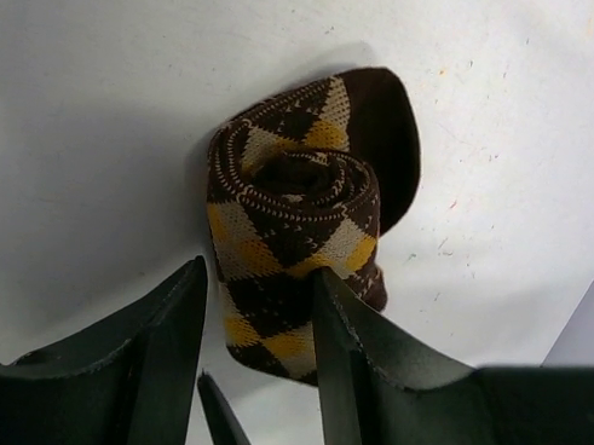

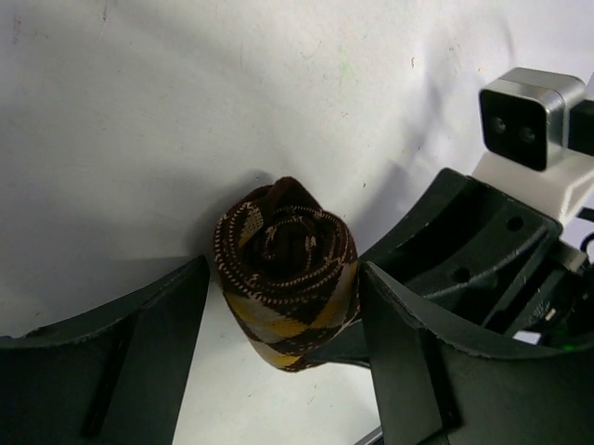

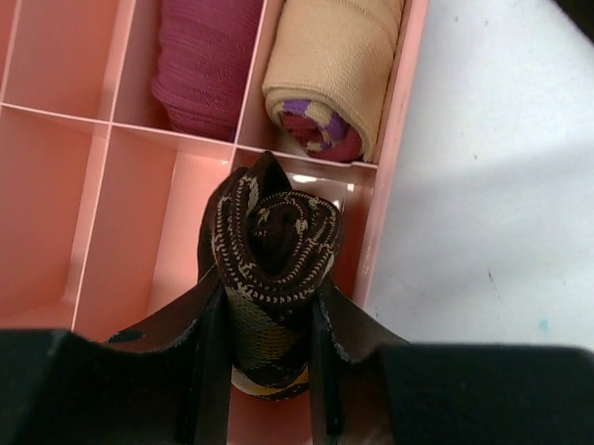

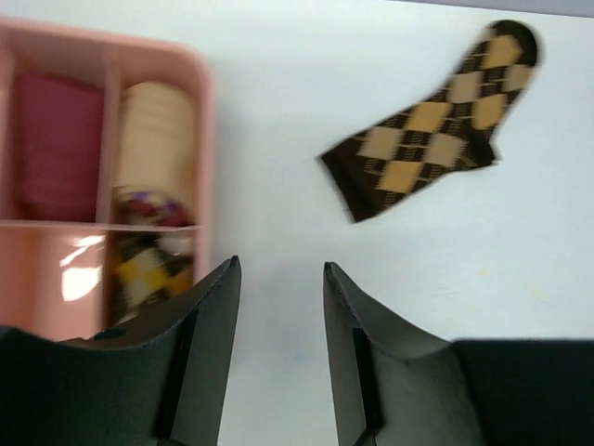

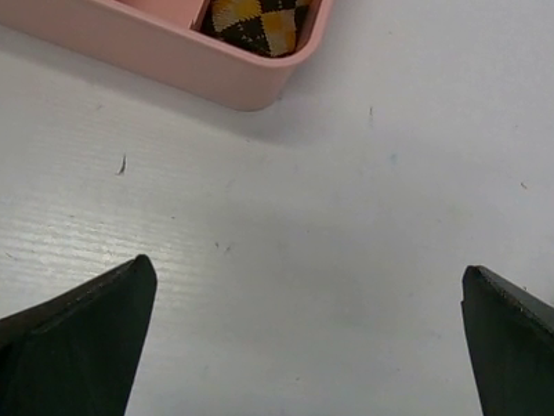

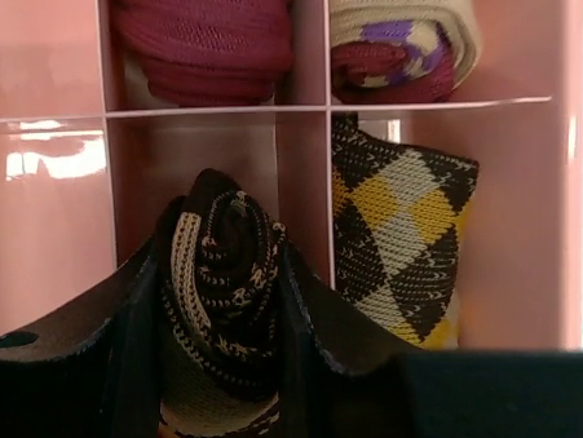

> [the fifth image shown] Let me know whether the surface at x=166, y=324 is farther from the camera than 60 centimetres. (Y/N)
N
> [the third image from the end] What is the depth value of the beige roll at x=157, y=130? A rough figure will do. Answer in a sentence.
I'd say 24 centimetres.
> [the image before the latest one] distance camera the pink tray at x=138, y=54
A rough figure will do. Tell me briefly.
Around 31 centimetres.
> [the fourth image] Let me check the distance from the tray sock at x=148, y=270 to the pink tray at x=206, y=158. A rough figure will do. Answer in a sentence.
I'd say 8 centimetres.
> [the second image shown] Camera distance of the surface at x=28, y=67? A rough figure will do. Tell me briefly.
Maybe 9 centimetres.
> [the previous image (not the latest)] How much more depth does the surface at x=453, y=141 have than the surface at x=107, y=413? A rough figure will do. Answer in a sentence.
The gap is 26 centimetres.
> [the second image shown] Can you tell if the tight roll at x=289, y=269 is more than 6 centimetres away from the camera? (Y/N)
Y
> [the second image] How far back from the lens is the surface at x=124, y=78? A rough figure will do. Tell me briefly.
10 centimetres.
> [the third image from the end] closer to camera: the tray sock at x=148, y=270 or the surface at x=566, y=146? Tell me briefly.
The tray sock at x=148, y=270, I think.
